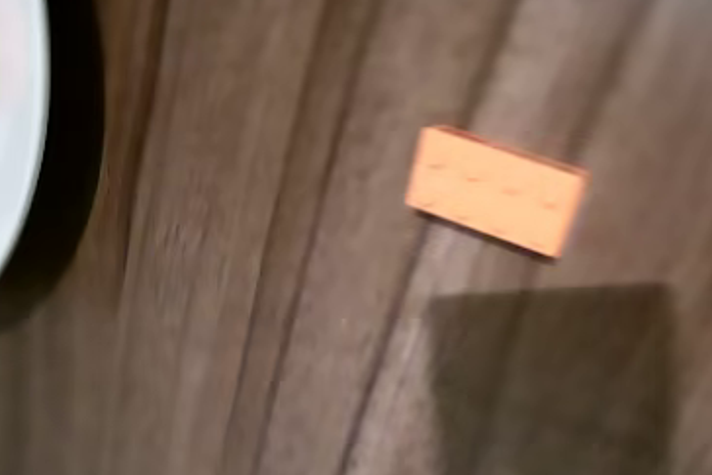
- Could you tell me whether the orange lego block at pixel 509,194 would fit into a gap 0.29 inches wide? (Y/N)
= N.
- Estimate how far from the lens the orange lego block at pixel 509,194 is. Answer in inches. Roughly is fine. Number only.
= 5
